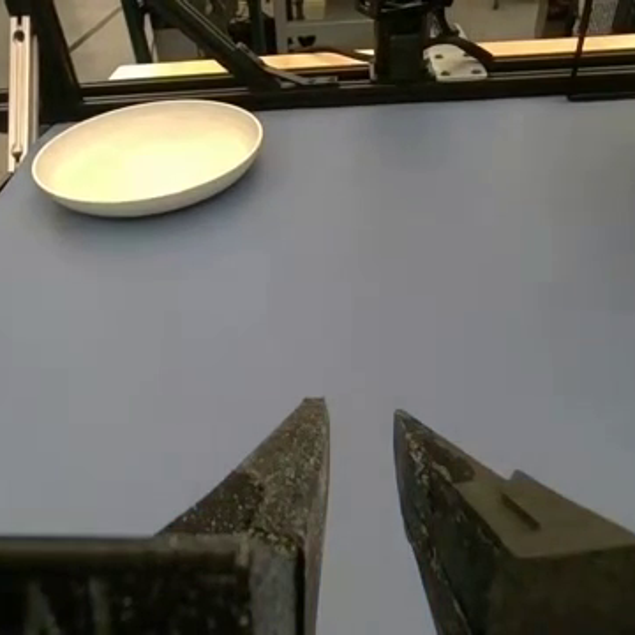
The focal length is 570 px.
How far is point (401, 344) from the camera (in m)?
0.32
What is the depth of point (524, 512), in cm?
6.3
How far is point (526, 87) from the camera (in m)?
0.56
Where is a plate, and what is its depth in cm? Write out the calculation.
Position in the image: (140, 161)
Edges: (36, 181), (262, 136)
Apparent span = sqrt((262 - 36)**2 + (181 - 136)**2) = 230 px
Real span ~ 18.7 cm
Depth = focal length * real span / apparent span = 570 * 18.7 / 230 = 46.3 cm
